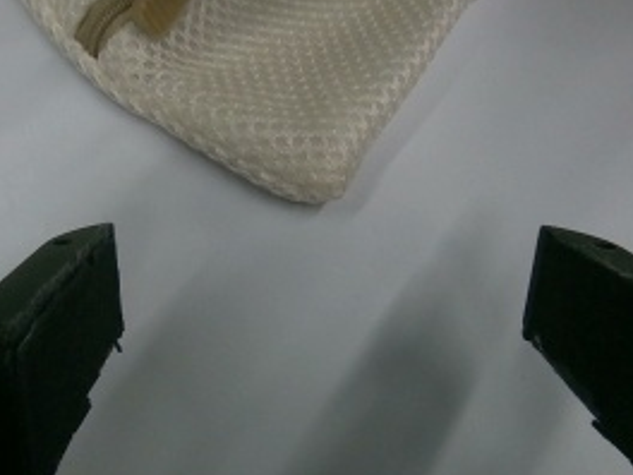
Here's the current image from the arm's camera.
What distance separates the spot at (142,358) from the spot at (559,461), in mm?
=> 95 mm
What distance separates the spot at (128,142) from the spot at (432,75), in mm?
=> 90 mm
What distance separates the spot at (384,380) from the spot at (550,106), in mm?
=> 96 mm
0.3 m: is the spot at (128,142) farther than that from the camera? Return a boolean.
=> false
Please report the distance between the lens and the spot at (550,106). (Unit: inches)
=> 6.2 in
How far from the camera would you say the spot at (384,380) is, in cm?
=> 12.0 cm
